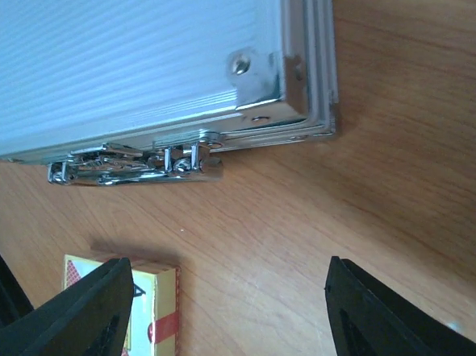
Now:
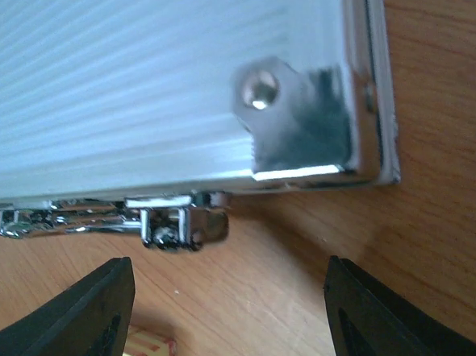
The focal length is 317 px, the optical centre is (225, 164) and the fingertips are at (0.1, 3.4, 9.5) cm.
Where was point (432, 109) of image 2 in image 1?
[361, 88]
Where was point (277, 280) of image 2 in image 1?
[258, 213]
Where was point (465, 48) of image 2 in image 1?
[381, 49]
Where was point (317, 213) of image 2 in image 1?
[285, 163]
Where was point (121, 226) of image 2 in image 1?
[141, 177]
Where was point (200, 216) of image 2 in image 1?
[204, 151]
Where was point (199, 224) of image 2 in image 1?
[204, 157]
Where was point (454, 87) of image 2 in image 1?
[374, 74]
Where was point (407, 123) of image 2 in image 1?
[346, 98]
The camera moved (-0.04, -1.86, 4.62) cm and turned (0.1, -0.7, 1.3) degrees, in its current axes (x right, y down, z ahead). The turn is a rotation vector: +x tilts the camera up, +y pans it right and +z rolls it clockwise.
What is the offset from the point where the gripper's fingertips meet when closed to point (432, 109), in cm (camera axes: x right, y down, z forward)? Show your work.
Match in image 1: (361, 88)
Lens distortion: small
Corrected for the turn = (361, 88) rotated by (-0.1, 0.7, -1.3) degrees = (364, 85)
Shift in x = 364 - 432 = -68 px
Pixels from centre = 364 - 225 = 139 px
Depth = (focal length * move right - pixels from centre * move ahead) / shift = (317 * (-0.04) - 139 * 4.62) / (-68) = (-12.68 - 642.18) / (-68) = -654.86 / (-68) = 9.6 cm
Right of the camera = (x - centre x) * depth / focal length = (432 - 225) * 9.6 / 317 = 6.3 cm
Down from the camera = (y - centre y) * depth / focal length = (109 - 164) * 9.6 / 317 = -1.7 cm
From the fingertips = (right, down, depth) - fingertips = (6.3, -1.7, 9.6) - (0.1, 3.4, 9.5) = (6.2, -5.1, 0.1) cm
Would the fingertips close on that exact spot? no
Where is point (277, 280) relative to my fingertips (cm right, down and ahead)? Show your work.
Match in image 1: (258, 213)
Lens distortion: small
Corrected for the turn = (258, 213) rotated by (-0.1, 0.7, -1.3) degrees = (263, 213)
Shift in y = 213 - 280 = -67 px
Pixels from centre = 213 - 164 = 49 px
Depth = (focal length * move down - pixels from centre * move ahead) / shift = (317 * (-1.86) - 49 * 4.62) / (-67) = (-589.62 - 226.38) / (-67) = -816 / (-67) = 12.2 cm
Right of the camera = (x - centre x) * depth / focal length = (277 - 225) * 12.2 / 317 = 2.0 cm
Down from the camera = (y - centre y) * depth / focal length = (280 - 164) * 12.2 / 317 = 4.5 cm
From the fingertips = (right, down, depth) - fingertips = (2.0, 4.5, 12.2) - (0.1, 3.4, 9.5) = (1.9, 1.1, 2.7) cm
Would the fingertips close on that exact spot? no
